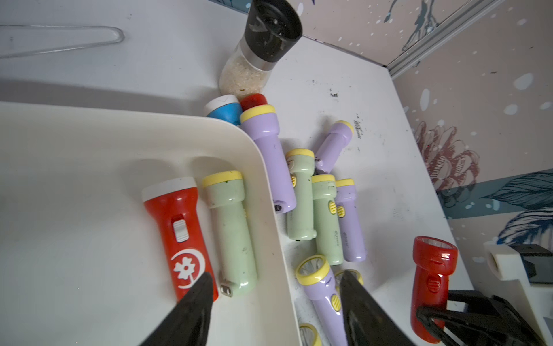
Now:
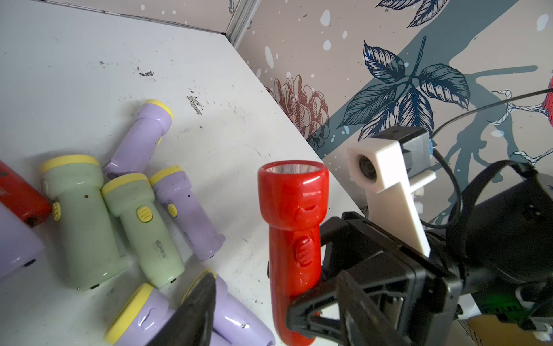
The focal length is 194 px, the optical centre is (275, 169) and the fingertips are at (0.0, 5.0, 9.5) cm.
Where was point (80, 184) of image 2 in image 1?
[307, 170]
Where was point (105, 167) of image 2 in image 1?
[316, 163]
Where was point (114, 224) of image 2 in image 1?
[312, 205]
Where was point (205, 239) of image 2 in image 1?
[359, 246]
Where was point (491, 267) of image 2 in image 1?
out of view
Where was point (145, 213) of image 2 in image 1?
[333, 207]
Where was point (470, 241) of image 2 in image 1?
out of view
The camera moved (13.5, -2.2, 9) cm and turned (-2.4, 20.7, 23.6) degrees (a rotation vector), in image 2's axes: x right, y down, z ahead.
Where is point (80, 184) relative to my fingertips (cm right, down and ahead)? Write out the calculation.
Same point in image 1: (307, 170)
Lens distortion: small
Without the rotation = (307, 170) rotated by (2.4, -20.7, -23.6) degrees = (234, 163)
Shift in x = 234 - 80 = 154 px
Pixels from centre = 234 - 275 = -41 px
Depth = (focal length * move right - pixels from centre * move ahead) / shift = (194 * 13.5 - (-41) * 9) / 154 = (2619 - (-369)) / 154 = 2988 / 154 = 19.4 cm
Right of the camera = (x - centre x) * depth / focal length = (80 - 275) * 19.4 / 194 = -19.5 cm
Down from the camera = (y - centre y) * depth / focal length = (184 - 169) * 19.4 / 194 = 1.5 cm
Offset = (right, down, depth) - fingertips = (-19.5, 1.5, 19.4) - (0.0, 5.0, 9.5) = (-19.5, -3.5, 9.9) cm
Between the fingers? no
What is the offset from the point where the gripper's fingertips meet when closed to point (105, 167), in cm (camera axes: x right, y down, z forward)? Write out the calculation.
Same point in image 1: (316, 163)
Lens distortion: small
Without the rotation = (316, 163) rotated by (2.4, -20.7, -23.6) degrees = (240, 154)
Shift in x = 240 - 105 = 135 px
Pixels from centre = 240 - 275 = -35 px
Depth = (focal length * move right - pixels from centre * move ahead) / shift = (194 * 13.5 - (-35) * 9) / 135 = (2619 - (-315)) / 135 = 2934 / 135 = 21.7 cm
Right of the camera = (x - centre x) * depth / focal length = (105 - 275) * 21.7 / 194 = -19.0 cm
Down from the camera = (y - centre y) * depth / focal length = (167 - 169) * 21.7 / 194 = -0.2 cm
Offset = (right, down, depth) - fingertips = (-19.0, -0.2, 21.7) - (0.0, 5.0, 9.5) = (-19.0, -5.2, 12.2) cm
Between the fingers? no
